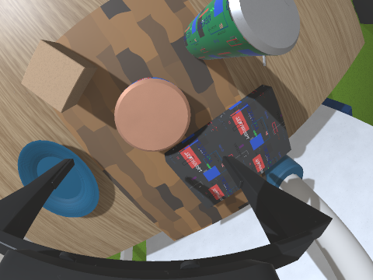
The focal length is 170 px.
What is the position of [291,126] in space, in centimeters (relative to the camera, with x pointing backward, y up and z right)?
(-27.0, 2.4, 18.9)

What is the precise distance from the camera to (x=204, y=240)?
0.58 metres

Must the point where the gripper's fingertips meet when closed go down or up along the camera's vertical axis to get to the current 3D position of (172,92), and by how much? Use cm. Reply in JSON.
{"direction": "up", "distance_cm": 6.4}

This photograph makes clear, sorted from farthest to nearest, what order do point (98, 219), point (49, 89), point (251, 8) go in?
point (98, 219) > point (49, 89) > point (251, 8)

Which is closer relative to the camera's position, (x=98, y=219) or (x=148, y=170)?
(x=148, y=170)

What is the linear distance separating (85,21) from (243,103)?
0.749 ft

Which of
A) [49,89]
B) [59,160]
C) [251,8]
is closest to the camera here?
[251,8]

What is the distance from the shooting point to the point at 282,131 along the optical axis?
0.24m

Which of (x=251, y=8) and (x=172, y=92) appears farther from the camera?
(x=172, y=92)

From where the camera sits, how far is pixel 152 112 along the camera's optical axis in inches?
7.02

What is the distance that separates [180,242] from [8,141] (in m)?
0.68

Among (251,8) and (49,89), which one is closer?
(251,8)

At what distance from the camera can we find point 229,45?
0.10 meters

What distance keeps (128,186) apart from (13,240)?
22.4 centimetres

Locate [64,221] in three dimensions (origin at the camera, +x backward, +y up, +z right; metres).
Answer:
(-0.260, -0.168, -0.240)

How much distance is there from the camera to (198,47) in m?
0.15

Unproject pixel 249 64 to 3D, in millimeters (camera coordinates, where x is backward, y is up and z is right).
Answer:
(-214, 102, 90)

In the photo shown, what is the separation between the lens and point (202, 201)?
0.854ft

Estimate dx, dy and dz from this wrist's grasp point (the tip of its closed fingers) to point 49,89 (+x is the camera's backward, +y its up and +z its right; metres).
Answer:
(-0.020, 0.068, -0.113)

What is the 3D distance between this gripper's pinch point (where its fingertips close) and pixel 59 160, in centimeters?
18.7

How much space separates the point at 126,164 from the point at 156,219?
13.0 centimetres

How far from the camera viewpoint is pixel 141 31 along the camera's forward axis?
0.17 metres

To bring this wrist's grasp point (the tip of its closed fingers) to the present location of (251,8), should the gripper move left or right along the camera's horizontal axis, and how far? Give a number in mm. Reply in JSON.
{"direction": "right", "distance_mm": 64}

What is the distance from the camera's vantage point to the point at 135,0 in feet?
0.50

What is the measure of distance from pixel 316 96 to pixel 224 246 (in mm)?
522

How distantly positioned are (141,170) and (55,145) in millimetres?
129

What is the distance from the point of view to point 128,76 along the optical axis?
19.0 cm
